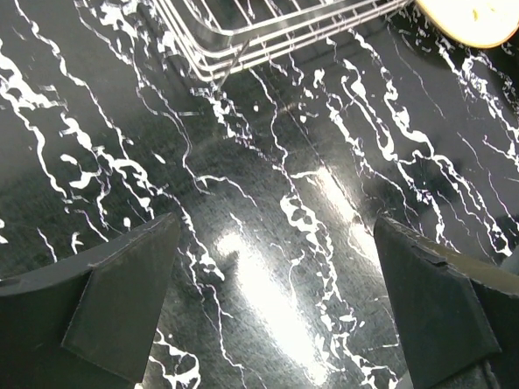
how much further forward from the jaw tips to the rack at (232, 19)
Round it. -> 11 inches.
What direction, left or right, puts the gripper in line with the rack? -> Left.
